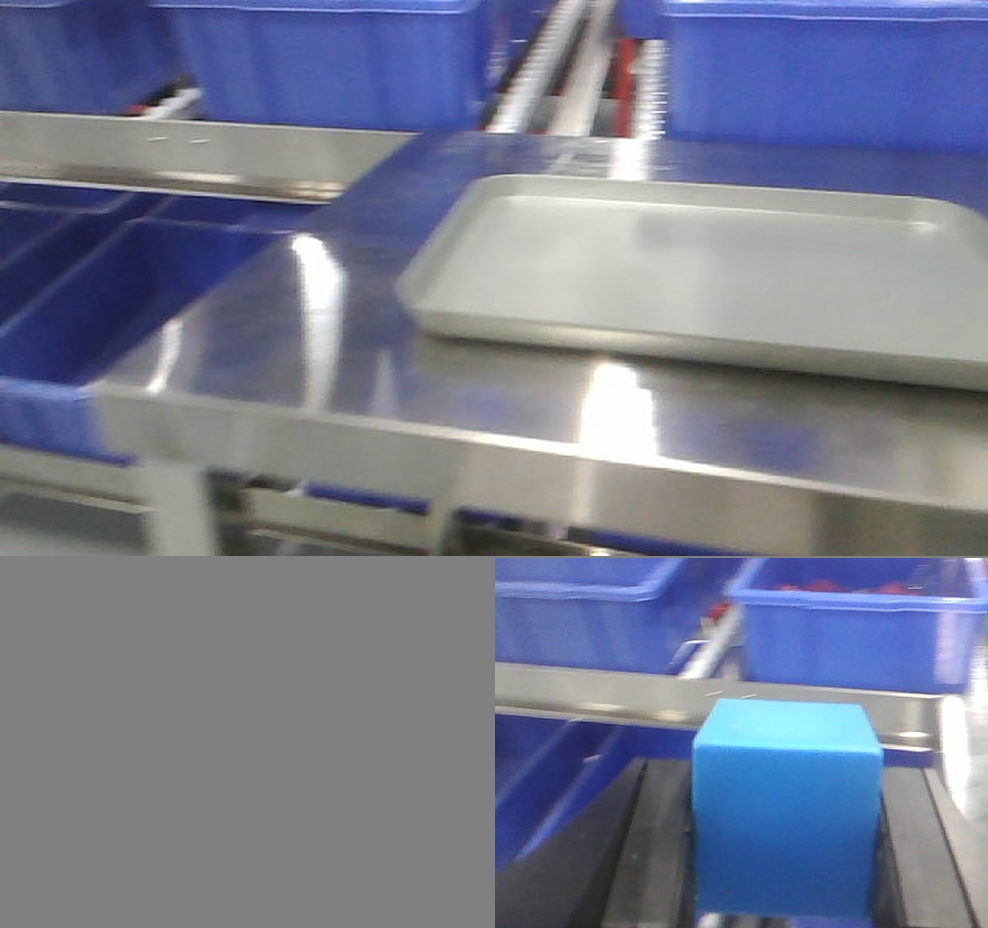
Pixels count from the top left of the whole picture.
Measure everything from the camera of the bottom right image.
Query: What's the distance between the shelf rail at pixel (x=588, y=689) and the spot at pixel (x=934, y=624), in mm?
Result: Roughly 506 mm in a straight line.
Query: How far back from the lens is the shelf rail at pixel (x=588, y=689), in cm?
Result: It's about 86.2 cm away.
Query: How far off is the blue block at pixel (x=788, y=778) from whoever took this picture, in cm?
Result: About 10.4 cm from the camera.
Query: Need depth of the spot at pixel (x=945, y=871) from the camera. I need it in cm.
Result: Somewhere near 8.8 cm.
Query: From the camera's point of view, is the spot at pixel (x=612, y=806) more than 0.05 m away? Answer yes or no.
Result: Yes
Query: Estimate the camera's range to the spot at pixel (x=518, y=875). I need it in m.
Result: I'd say 0.081 m.
